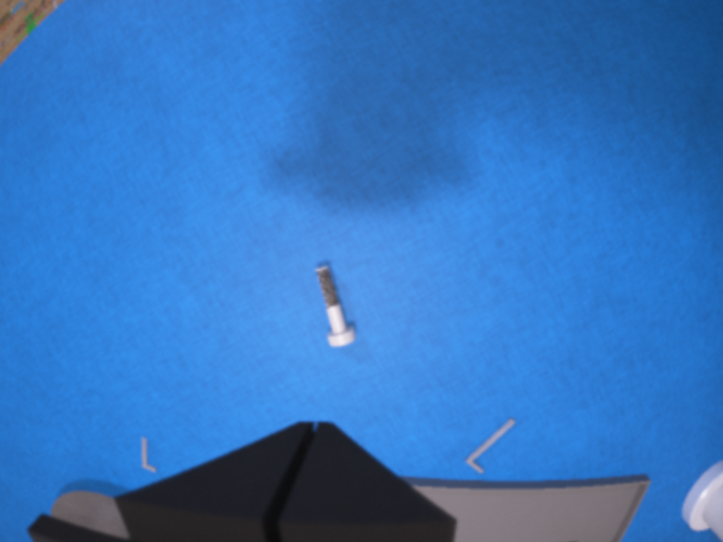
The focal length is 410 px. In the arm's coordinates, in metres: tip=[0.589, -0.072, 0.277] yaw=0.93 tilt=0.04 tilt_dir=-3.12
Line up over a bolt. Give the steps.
Bolt: pixel (335, 311)
Where the gripper would land: (355, 289)
Gap right in the image ≈ -0.012 m
Gap up in the image ≈ -0.012 m
Image right, in the arm's axes = (cos(yaw), sin(yaw)) = (cos(0.93), sin(0.93)) = (0.598, 0.802)
Image up, in the arm's axes = (-sin(yaw), cos(yaw)) = (-0.802, 0.598)
Move = gap right × image right + gap up × image up = -0.012 × (0.598, 0.802) + (-0.012) × (-0.802, 0.598) = (0.002, -0.017) m
Goal = tip + move = (0.589, -0.072) + (0.002, -0.017) = (0.591, -0.089) m
Distance to move = √(0.002² + (-0.017)²) = 0.017 m
Lined up before moving (within 0.02 m)? 0.017 < 0.02, so yes
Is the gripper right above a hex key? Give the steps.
Hex key: pixel (484, 446)
Where the gripper would land: (355, 289)
Gap right in the image ≈ 0.098 m
Gap up in the image ≈ -0.126 m
Image right, in the arm's axes = (cos(yaw), sin(yaw)) = (cos(0.93), sin(0.93)) = (0.598, 0.802)
Image up, in the arm's axes = (-sin(yaw), cos(yaw)) = (-0.802, 0.598)
Move = gap right × image right + gap up × image up = 0.098 × (0.598, 0.802) + (-0.126) × (-0.802, 0.598) = (0.160, 0.003) m
Goal = tip + move = (0.589, -0.072) + (0.160, 0.003) = (0.749, -0.069) m
Distance to move = √(0.160² + 0.003²) = 0.160 m
Lined up (within 0.02 m)? 0.160 ≥ 0.02, so no
